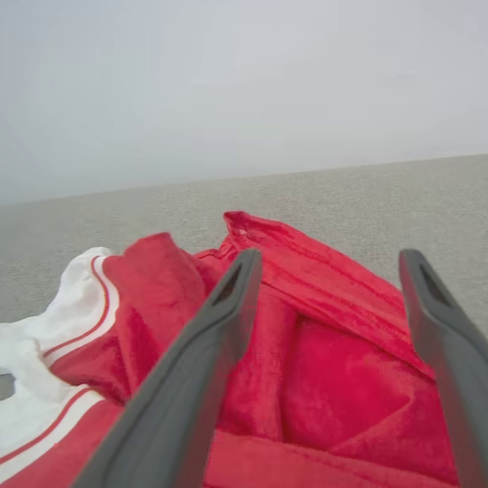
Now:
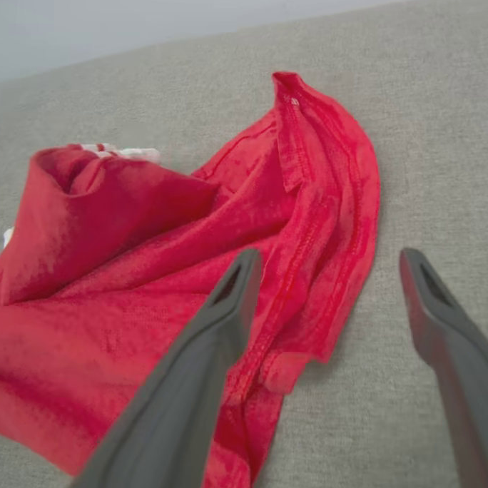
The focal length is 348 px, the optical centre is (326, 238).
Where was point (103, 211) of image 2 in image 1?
moved
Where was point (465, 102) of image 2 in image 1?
[380, 234]
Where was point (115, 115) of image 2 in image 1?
[96, 238]
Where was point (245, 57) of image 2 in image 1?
[214, 199]
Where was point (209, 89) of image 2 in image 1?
[182, 221]
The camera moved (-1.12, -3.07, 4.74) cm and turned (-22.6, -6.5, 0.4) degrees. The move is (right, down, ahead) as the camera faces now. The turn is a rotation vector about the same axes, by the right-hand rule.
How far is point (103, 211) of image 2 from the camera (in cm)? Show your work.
Match in image 1: it moved, so can't triangulate
Estimated depth ≈ 15.6 cm
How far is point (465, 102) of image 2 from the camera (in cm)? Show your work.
Match in image 1: (380, 234)
Lens distortion: small
Without the rotation = (380, 234) rotated by (22.6, 6.5, -0.4) degrees = (428, 86)
Parallax in x = 428 − 465 = -37 px
Pixels from centre = 428 − 326 = 102 px
Depth = (focal length × move right − pixels from centre × move ahead) ÷ parallax = (348 × (-1.12) − 102 × 4.74) ÷ (-37) = (-389.76 − 483.48) ÷ (-37) = -873.24 ÷ (-37) = 23.6 cm
